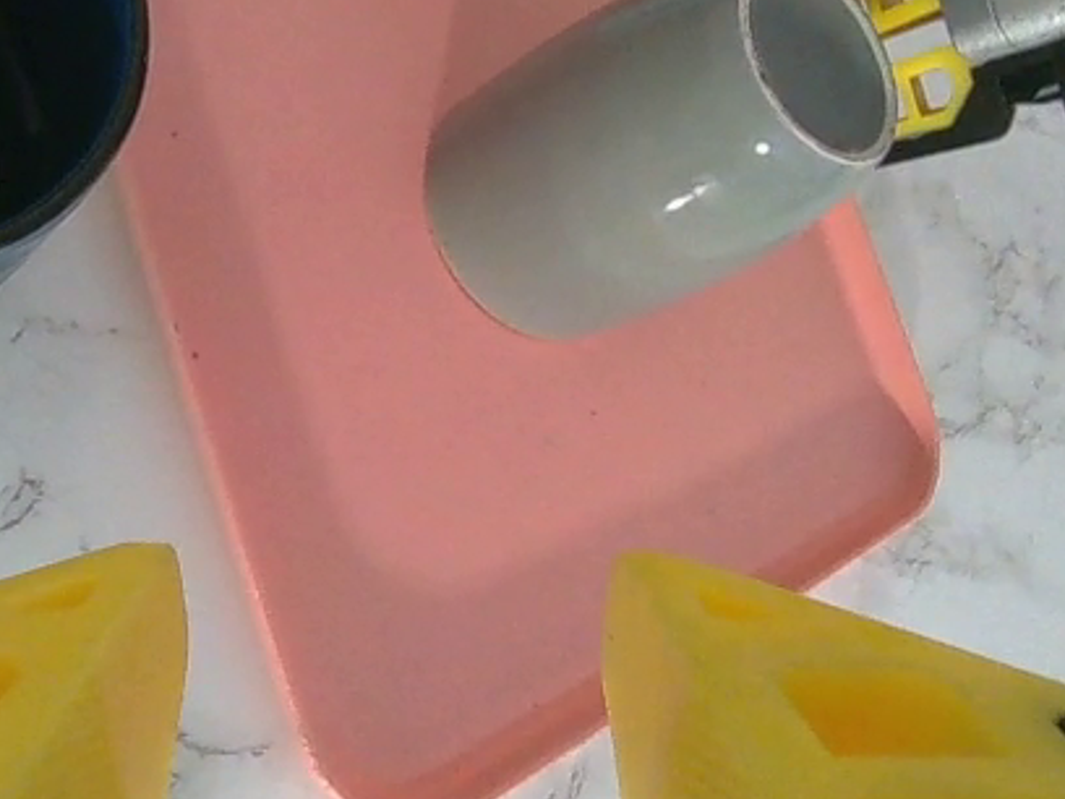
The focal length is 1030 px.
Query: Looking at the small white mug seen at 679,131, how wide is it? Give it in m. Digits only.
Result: 0.071
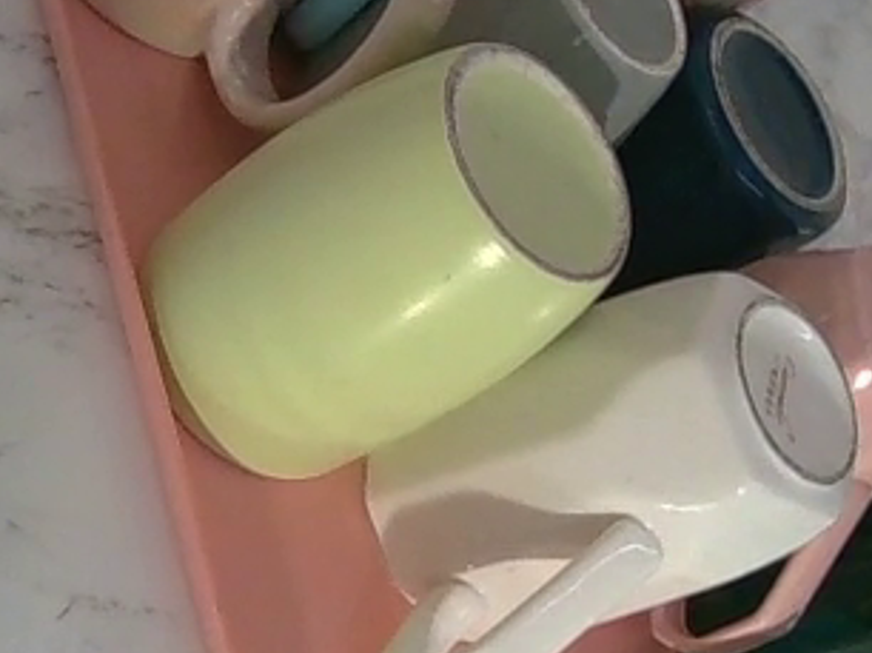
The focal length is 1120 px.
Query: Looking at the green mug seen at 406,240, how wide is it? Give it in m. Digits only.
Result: 0.072
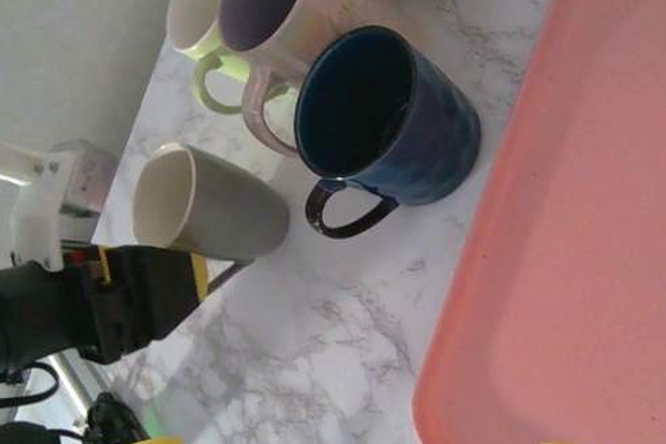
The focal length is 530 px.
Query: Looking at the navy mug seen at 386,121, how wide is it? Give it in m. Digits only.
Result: 0.100
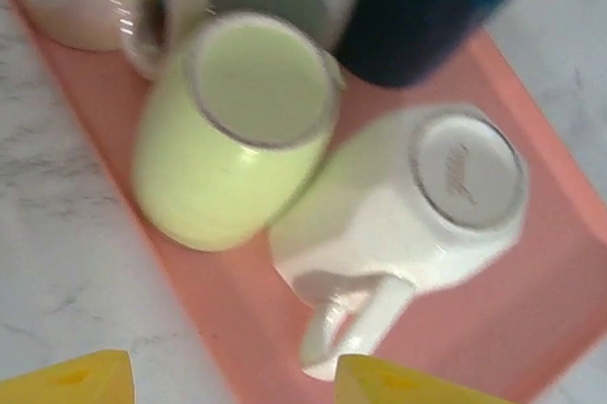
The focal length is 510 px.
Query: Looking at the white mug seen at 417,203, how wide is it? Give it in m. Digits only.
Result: 0.066
